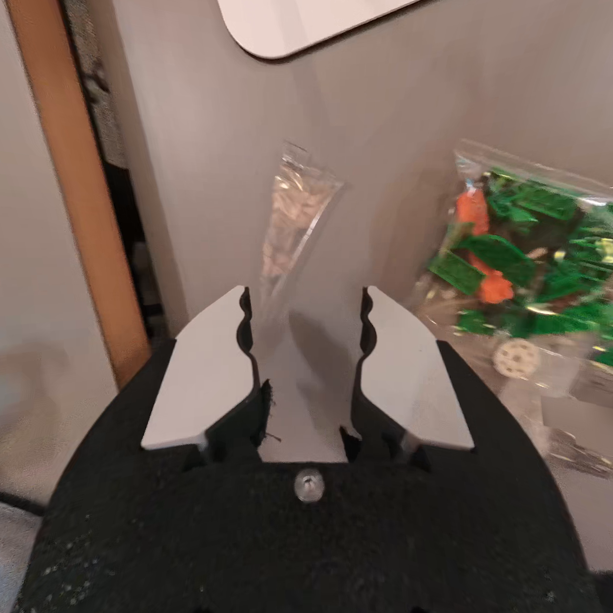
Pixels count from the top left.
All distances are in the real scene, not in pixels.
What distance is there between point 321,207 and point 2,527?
27.2 cm.
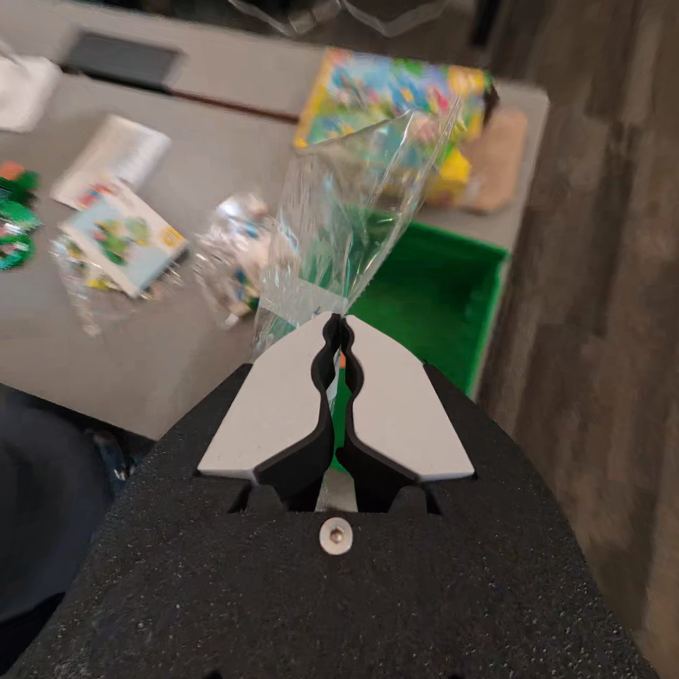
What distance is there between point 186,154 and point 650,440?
162.8 cm.
